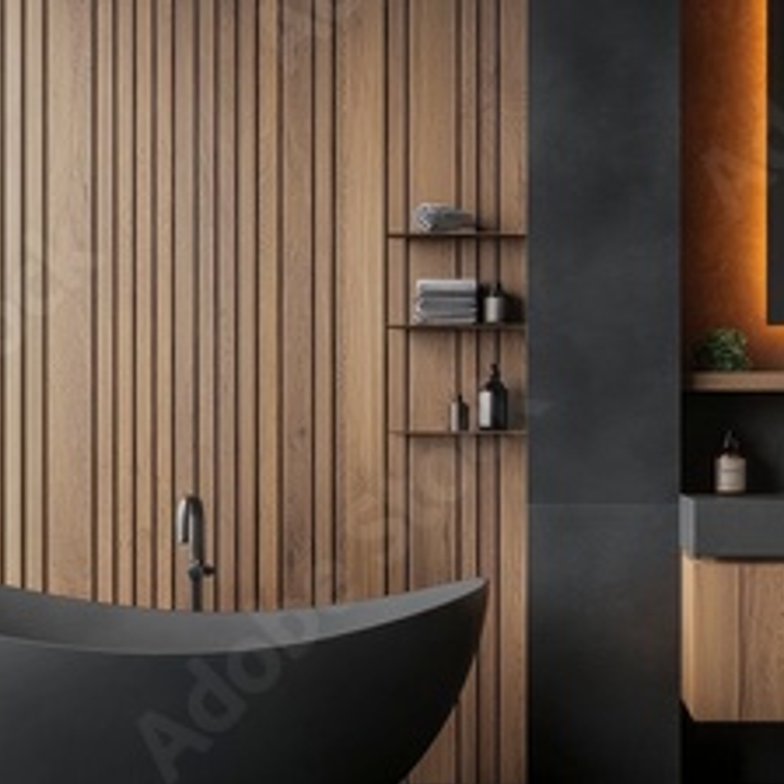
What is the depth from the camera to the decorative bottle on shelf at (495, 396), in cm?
708.2
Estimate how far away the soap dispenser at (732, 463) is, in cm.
701.2
